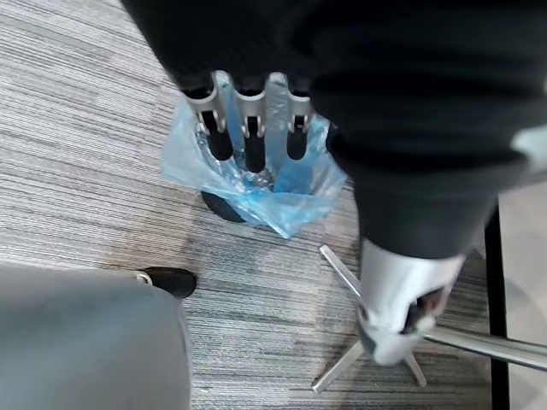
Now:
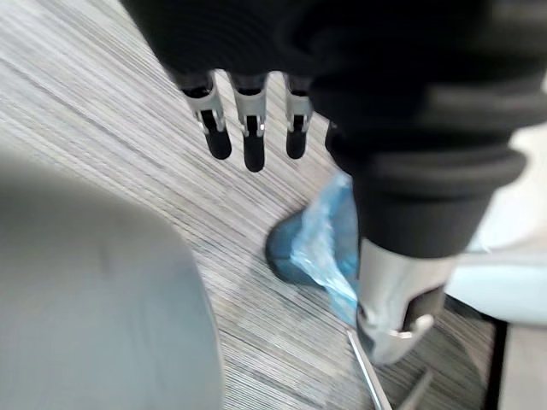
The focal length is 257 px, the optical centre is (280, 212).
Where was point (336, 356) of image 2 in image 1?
[313, 274]
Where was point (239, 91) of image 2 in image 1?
on the gripper
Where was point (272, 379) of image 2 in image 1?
[251, 314]
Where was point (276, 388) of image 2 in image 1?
[258, 320]
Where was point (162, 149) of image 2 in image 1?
[45, 127]
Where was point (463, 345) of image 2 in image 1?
hidden
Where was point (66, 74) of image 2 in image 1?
out of view
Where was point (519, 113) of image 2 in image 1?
on the gripper
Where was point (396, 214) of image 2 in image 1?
on the gripper
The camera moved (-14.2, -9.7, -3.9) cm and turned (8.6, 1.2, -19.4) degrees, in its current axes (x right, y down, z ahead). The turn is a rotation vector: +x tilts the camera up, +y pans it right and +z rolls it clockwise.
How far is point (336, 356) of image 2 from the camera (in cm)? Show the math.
In image 1: (313, 274)
Lens distortion: small
Without the rotation = (313, 274) rotated by (-8.6, -1.2, 19.4) degrees = (279, 323)
Disparity in x = 279 - 336 = -57 px
Pixels from centre = 279 - 280 = -1 px
Depth = (focal length * move right - pixels from centre * move ahead) / disparity = (257 * (-14.2) - (-1) * (-3.9)) / (-57) = (-3649.4 - 3.9) / (-57) = -3653.3 / (-57) = 64.1 cm
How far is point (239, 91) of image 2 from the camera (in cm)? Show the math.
In image 1: it moves with the camera, so can't triangulate
Depth by eye ~ 12.3 cm
